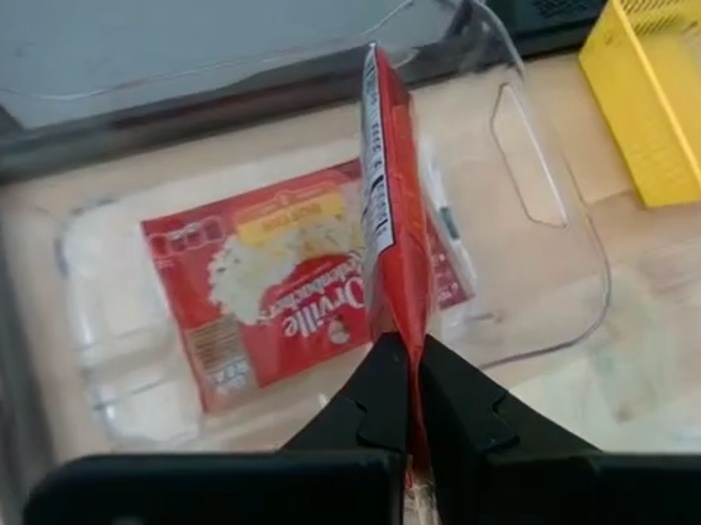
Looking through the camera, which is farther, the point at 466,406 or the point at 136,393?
the point at 136,393

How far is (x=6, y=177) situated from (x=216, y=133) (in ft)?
0.380

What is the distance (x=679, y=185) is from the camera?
290 mm

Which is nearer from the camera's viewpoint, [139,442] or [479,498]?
[479,498]

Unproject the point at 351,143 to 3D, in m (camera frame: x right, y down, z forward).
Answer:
(0.001, -0.076, 0.305)

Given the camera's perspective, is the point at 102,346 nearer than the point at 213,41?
Yes

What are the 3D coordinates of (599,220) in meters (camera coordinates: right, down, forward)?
(0.171, -0.029, 0.321)

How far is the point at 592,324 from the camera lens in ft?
0.996

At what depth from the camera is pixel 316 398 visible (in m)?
0.268

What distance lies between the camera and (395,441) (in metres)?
0.062

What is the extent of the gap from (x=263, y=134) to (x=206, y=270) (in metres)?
0.094

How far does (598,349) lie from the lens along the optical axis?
30.0 cm

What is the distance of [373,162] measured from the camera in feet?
0.413

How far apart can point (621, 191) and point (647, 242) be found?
4.0 cm

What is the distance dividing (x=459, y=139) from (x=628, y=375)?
190 mm

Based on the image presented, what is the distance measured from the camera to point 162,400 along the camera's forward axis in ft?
0.839

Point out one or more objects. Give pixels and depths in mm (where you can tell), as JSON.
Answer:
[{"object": "clear tray", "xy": [554, 315]}, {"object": "red popcorn packet", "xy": [390, 204], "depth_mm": 115}]

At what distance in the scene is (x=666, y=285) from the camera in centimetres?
31.8
